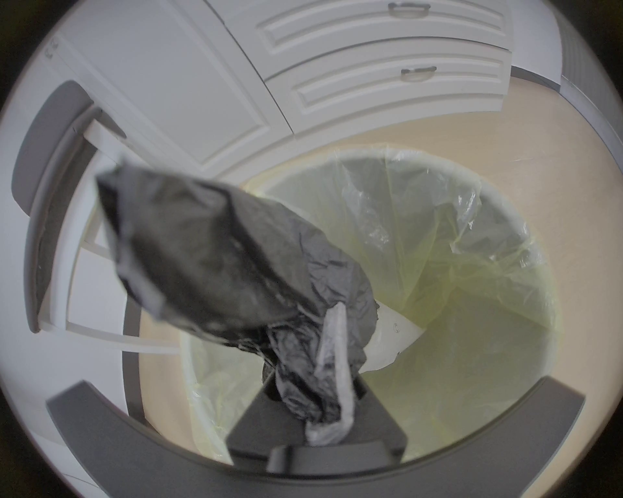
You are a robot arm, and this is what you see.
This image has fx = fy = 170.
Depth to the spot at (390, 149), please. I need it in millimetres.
Looks like 92 mm.
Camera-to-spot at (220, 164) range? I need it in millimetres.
Roughly 508 mm from the viewpoint.
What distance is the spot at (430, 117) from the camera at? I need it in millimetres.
About 390 mm.
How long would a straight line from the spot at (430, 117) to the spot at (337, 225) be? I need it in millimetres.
604 mm or so.
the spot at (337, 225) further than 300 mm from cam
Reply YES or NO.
NO
